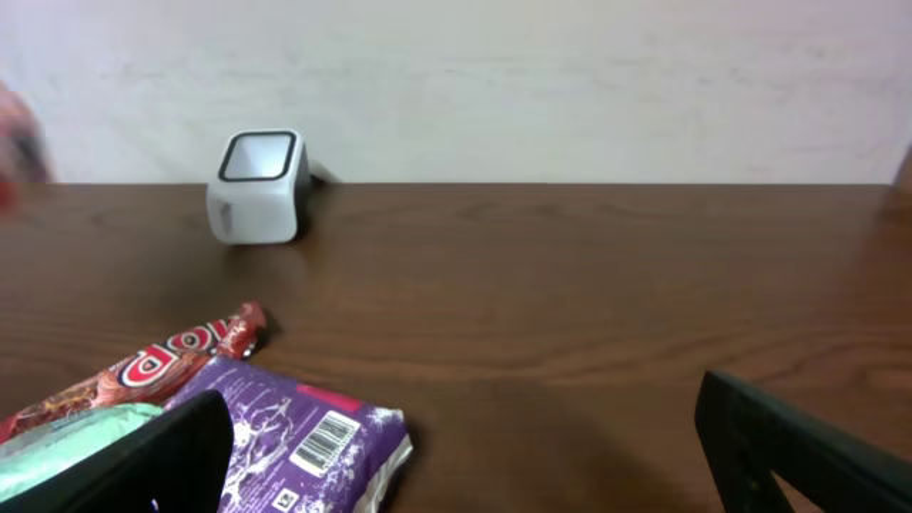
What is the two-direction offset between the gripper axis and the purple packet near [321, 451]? Move the gripper 5.8 centimeters to the left and 9.3 centimeters down.
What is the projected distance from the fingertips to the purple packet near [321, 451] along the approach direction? The purple packet near [321, 451] is 7.8 centimeters ahead.
